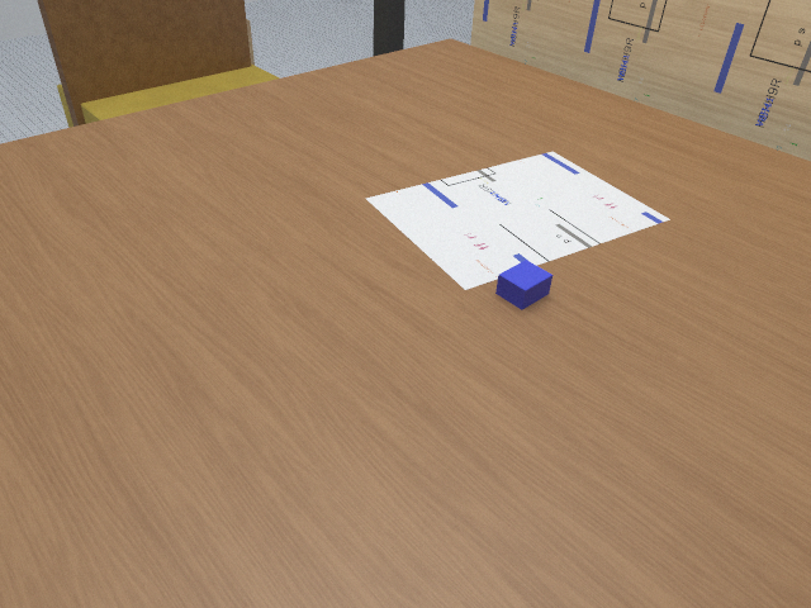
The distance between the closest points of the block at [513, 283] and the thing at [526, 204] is 1.2 centimetres.
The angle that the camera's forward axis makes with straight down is 52 degrees.
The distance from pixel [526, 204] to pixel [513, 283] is 20.3 centimetres.
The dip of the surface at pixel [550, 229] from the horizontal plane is 0 degrees.
